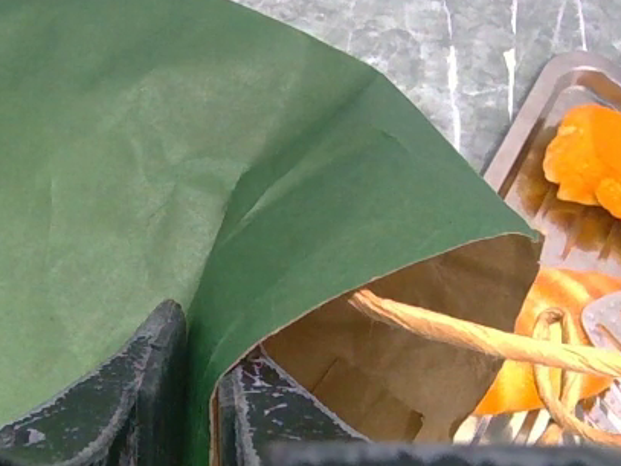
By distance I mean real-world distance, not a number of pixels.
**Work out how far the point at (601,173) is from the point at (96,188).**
Roughly 0.280 meters.

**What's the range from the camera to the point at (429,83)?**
That's 0.410 meters.

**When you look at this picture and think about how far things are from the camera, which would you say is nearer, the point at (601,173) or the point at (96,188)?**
The point at (96,188), by the look of it.

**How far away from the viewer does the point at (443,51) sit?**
Approximately 0.420 meters.

